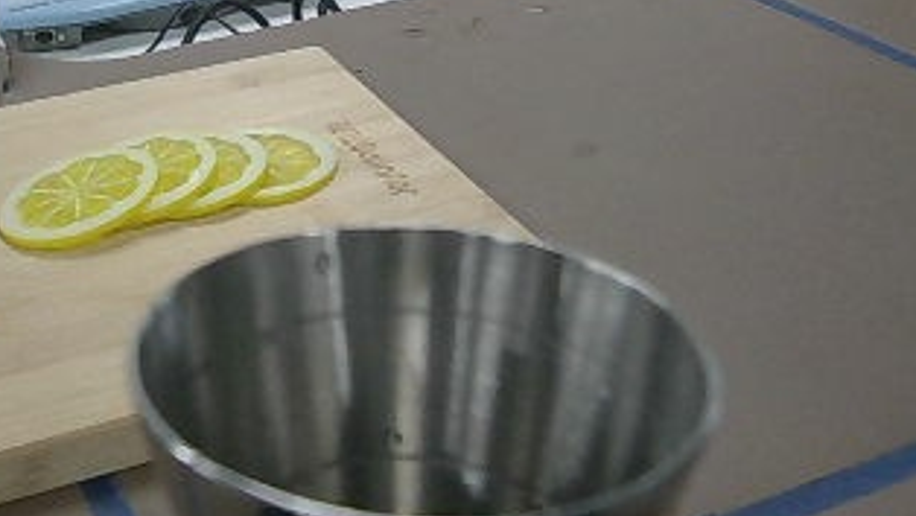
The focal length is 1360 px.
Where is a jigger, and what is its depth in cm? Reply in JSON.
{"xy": [424, 435], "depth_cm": 14.2}
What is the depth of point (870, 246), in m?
0.458
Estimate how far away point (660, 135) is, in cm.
54.7
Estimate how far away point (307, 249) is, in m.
0.137
